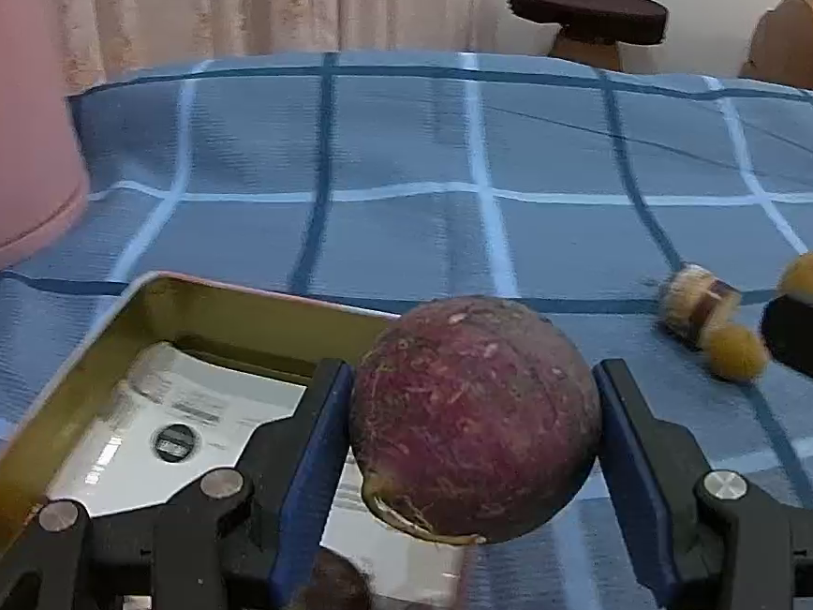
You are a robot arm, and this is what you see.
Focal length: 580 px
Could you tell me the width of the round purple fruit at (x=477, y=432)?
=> 1.8 in.
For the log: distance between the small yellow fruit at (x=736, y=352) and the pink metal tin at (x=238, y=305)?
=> 8.5 in.
